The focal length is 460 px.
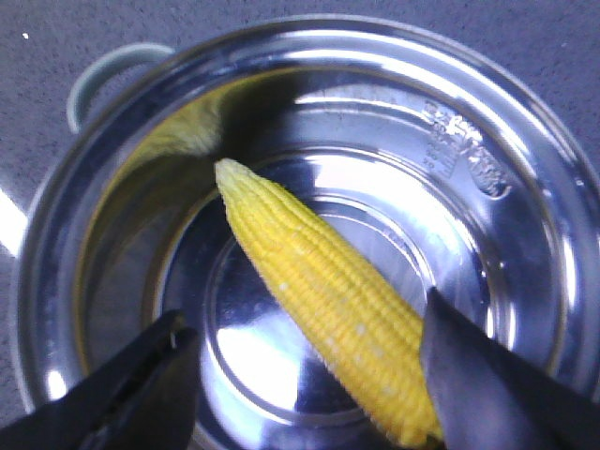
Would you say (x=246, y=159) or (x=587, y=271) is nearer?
(x=587, y=271)

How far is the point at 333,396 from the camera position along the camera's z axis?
0.252 metres

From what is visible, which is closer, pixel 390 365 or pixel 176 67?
pixel 390 365

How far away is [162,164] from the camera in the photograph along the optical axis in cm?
23.8

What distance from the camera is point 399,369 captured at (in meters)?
0.194

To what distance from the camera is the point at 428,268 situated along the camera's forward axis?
265 millimetres

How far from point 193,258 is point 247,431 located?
0.100 metres

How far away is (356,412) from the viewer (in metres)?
0.245

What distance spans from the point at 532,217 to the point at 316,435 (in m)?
0.150

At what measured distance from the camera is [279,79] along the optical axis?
23.3 cm

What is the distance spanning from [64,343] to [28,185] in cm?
23.1

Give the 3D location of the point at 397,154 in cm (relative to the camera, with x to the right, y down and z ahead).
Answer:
(5.6, -3.4, 26.1)

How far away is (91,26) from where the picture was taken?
431mm

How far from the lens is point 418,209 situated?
0.267 m

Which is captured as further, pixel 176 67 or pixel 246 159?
pixel 246 159

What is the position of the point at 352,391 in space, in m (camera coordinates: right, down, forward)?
(0.025, 0.078, 0.203)

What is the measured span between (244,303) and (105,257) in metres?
0.090

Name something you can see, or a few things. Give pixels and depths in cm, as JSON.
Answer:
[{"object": "yellow corn", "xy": [319, 280], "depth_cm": 21.9}, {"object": "pot", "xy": [525, 122], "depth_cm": 19.5}]
